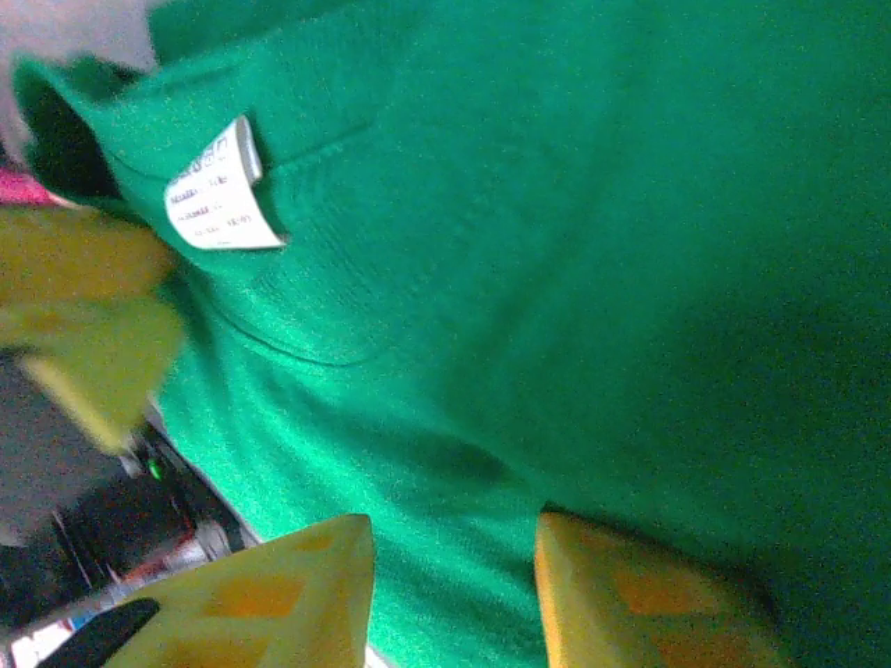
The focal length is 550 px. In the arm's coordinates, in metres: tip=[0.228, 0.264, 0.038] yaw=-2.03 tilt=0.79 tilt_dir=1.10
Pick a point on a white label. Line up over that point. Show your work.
White label: at (209, 201)
Going straight down, the gripper lands at: (468, 532)
Offset right in the image ~ -0.049 m
Offset up in the image ~ 0.053 m
Image right, in the arm's axes = (cos(yaw), sin(yaw)) = (cos(-2.03), sin(-2.03)) = (-0.443, -0.896)
Image up, in the arm's axes = (-sin(yaw), cos(yaw)) = (0.896, -0.443)
Move = offset right * image right + offset up * image up = -0.049 * (-0.443, -0.896) + 0.053 * (0.896, -0.443) = (0.069, 0.020) m
Goal = tip + move = (0.228, 0.264) + (0.069, 0.020) = (0.297, 0.284) m
Distance to move = sqrt(0.069**2 + 0.020**2) = 0.072 m
Lined up already (within 0.02 m)? 0.072 >= 0.02, so no
